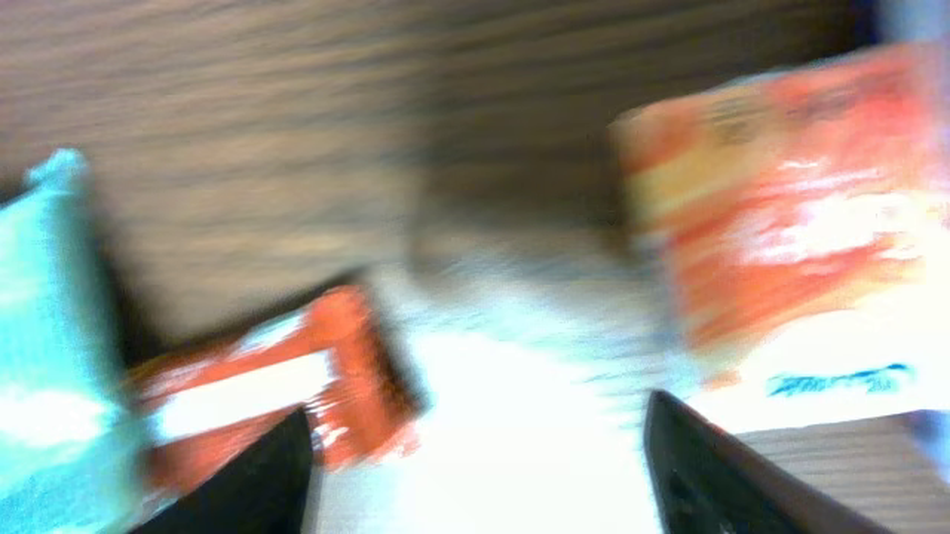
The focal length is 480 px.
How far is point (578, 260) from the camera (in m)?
0.131
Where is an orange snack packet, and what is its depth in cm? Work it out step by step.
Location: (783, 168)
Edge pixels: (770, 75), (834, 421)
Size in pixels = √((834 - 770)² + (421 - 75)²) = 352 px
Physical size ≈ 7.0 cm
Distance = focal length × physical size / size in pixels = 480 × 7.0 / 352 = 9.5 cm
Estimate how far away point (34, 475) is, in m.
0.118
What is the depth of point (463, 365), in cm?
14.3
